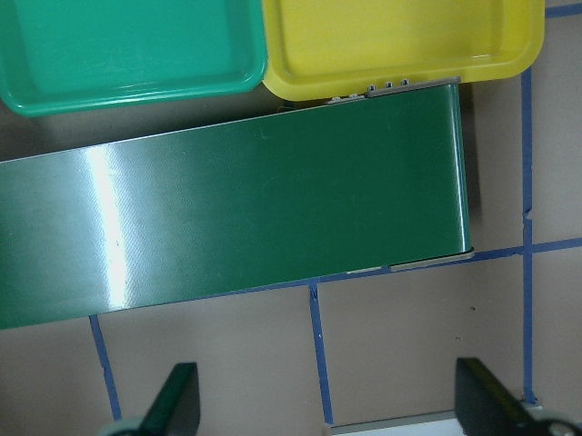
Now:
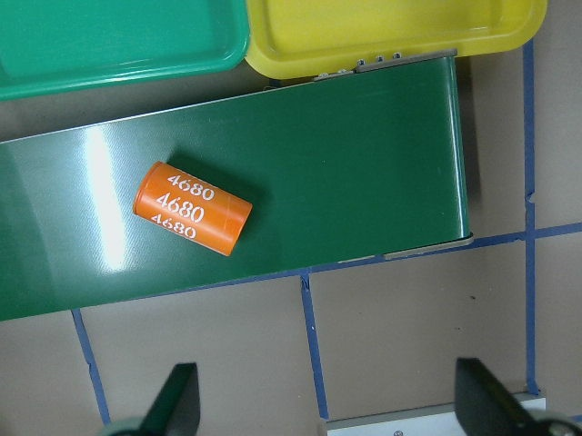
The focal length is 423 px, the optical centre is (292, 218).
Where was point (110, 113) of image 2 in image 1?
[134, 130]
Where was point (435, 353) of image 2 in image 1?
[436, 362]
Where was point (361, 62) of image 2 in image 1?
[371, 87]
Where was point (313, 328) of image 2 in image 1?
[320, 336]
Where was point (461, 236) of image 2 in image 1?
[463, 250]
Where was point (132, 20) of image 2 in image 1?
[156, 43]
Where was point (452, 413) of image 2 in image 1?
[452, 419]
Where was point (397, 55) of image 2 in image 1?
[405, 82]
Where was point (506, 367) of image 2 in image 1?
[504, 376]
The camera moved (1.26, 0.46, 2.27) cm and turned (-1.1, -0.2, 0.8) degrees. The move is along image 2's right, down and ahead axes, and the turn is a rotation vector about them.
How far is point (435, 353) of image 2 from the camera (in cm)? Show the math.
In image 1: (436, 362)
Lens distortion: small
Without the rotation = (436, 362) rotated by (1.1, 0.2, -0.8) degrees = (439, 351)
Disparity in x = 439 - 435 = 4 px, too small to triangulate
Estimated depth ~ 47.1 cm
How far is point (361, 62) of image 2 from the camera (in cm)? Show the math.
In image 1: (371, 87)
Lens distortion: small
Without the rotation = (371, 87) rotated by (1.1, 0.2, -0.8) degrees = (371, 77)
Disparity in y = 77 - 62 = 15 px
Pixels from centre = 77 - 218 = -141 px
Depth = (focal length * move down - pixels from centre * move ahead) / disparity = (423 * 0.46 - (-141) * 2.27) / 15 = (194.58 - (-320.07)) / 15 = 514.65 / 15 = 34.3 cm
